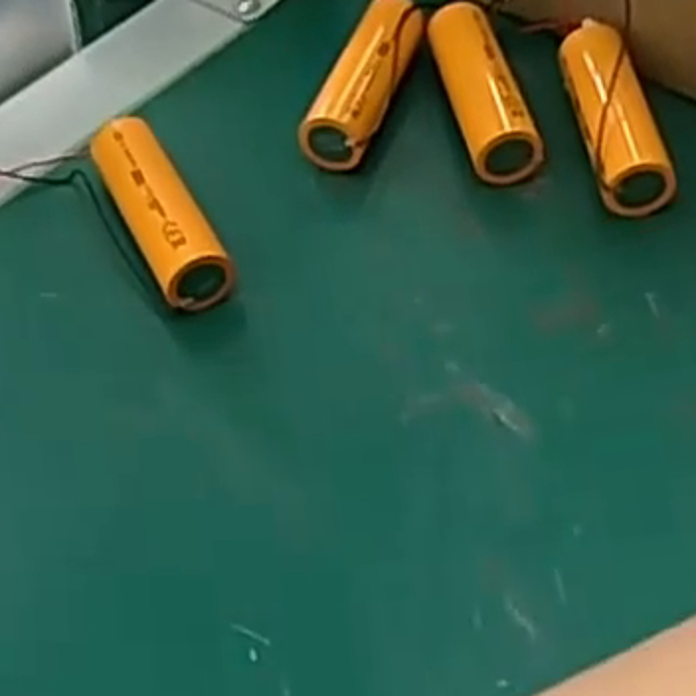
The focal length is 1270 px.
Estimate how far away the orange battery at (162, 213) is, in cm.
39.5
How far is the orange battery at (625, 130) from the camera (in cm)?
41.0
